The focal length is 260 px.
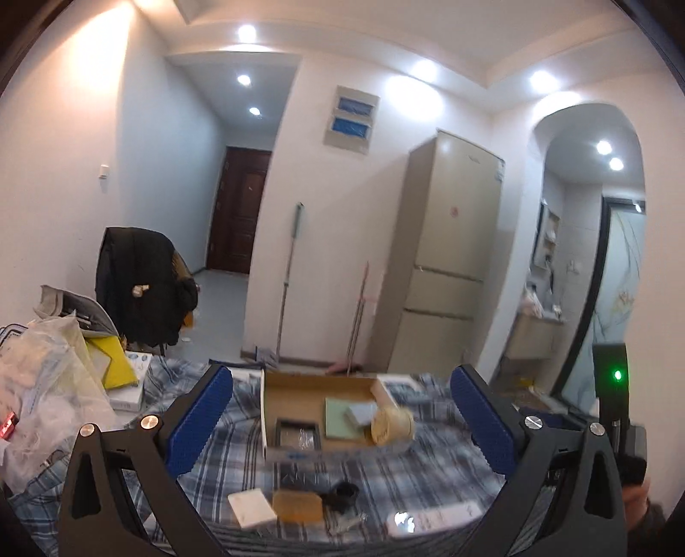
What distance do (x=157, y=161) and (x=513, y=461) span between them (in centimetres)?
288.3

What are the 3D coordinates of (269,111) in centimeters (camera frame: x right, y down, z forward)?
(-93.6, -230.1, 274.5)

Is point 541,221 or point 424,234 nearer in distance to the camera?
point 424,234

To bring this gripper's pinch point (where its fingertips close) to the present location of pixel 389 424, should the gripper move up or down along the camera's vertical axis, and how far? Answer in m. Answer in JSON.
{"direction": "down", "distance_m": 0.174}

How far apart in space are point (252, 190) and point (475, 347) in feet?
12.773

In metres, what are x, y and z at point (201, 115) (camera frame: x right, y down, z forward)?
(-1.752, -2.166, 2.392)

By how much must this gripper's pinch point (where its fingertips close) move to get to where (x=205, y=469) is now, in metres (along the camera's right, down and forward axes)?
(-0.185, 0.209, 0.128)

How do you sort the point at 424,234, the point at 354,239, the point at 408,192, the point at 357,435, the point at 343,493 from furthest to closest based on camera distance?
1. the point at 354,239
2. the point at 408,192
3. the point at 424,234
4. the point at 357,435
5. the point at 343,493

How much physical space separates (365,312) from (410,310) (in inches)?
20.08

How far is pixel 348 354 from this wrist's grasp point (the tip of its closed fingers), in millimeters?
1676

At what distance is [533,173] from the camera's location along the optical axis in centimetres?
142.9

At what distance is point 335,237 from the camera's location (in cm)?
177.1

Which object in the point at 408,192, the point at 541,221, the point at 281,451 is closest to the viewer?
the point at 281,451

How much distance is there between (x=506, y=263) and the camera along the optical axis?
5.243ft

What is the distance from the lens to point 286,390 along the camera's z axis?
475 mm

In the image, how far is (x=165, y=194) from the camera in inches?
88.08

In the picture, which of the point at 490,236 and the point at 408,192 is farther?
the point at 408,192

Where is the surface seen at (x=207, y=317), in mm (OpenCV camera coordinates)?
(-1349, 280, 2390)

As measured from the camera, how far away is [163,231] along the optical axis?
239.1 centimetres

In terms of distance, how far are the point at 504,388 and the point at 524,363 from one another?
409 millimetres

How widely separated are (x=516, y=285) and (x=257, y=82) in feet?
9.831

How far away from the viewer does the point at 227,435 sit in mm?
328

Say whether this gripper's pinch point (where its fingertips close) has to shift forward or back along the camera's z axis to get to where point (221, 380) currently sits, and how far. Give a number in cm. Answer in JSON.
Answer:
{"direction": "back", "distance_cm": 3.6}

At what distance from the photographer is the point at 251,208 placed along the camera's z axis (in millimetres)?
4010

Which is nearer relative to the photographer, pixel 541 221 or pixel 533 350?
pixel 533 350

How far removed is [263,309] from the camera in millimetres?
1807

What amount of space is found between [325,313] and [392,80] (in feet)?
6.215
